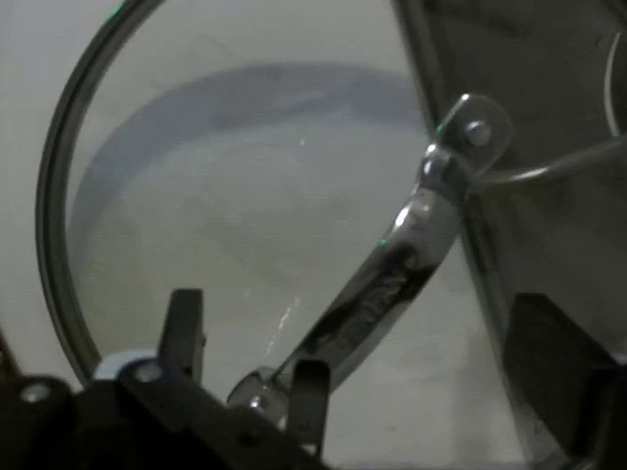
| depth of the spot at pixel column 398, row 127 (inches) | 10 |
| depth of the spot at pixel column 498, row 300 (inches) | 10 |
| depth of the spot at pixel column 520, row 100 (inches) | 10 |
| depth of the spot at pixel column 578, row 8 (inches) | 10 |
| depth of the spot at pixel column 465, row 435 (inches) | 11 |
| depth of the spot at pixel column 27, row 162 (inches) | 9 |
